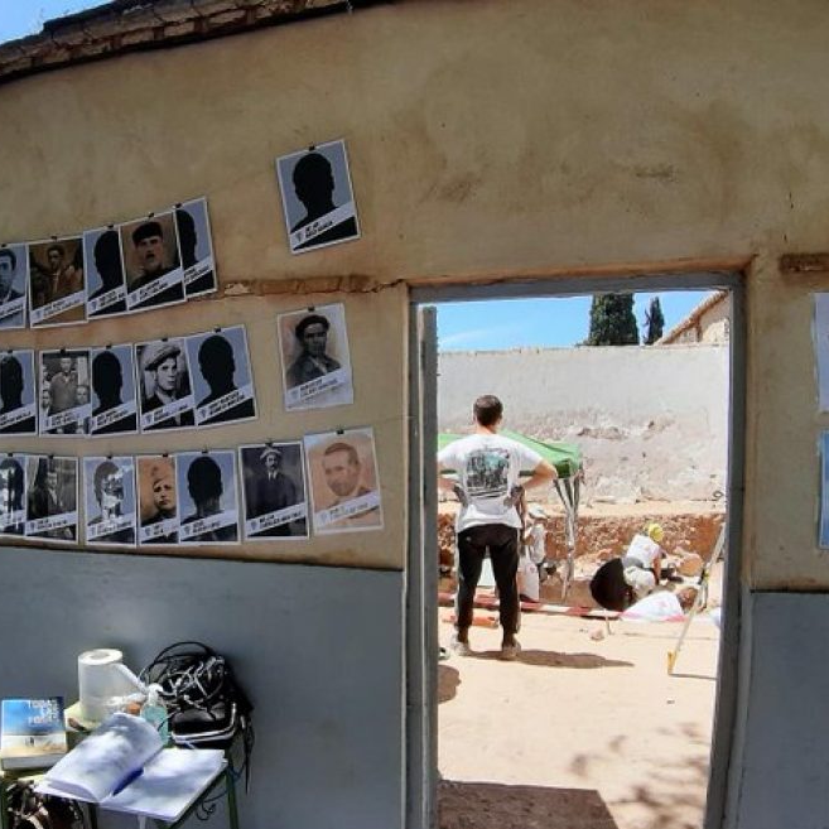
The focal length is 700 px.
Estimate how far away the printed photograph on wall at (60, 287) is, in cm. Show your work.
Edges: (53, 239), (58, 325)
Physical size ≈ 37.5 cm
Size in the image = √((58 − 53)² + (325 − 239)²) = 86 px
Depth = focal length × physical size ÷ size in the image = 700 × 37.5 ÷ 86 = 305.2 cm
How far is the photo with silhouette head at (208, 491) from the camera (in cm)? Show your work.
Edges: (208, 451), (208, 543)
Physical size ≈ 37.3 cm
Size in the image = 543 − 451 = 92 px
Depth = focal length × physical size ÷ size in the image = 700 × 37.3 ÷ 92 = 283.8 cm
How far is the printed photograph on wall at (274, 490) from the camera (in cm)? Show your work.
Edges: (271, 443), (277, 538)
Physical size ≈ 37.3 cm
Size in the image = √((277 − 271)² + (538 − 443)²) = 95 px
Depth = focal length × physical size ÷ size in the image = 700 × 37.3 ÷ 95 = 274.8 cm
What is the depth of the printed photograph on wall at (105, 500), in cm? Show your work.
Edges: (109, 456), (110, 543)
Physical size ≈ 38.0 cm
Size in the image = √((110 − 109)² + (543 − 456)²) = 87 px
Depth = focal length × physical size ÷ size in the image = 700 × 38.0 ÷ 87 = 305.7 cm
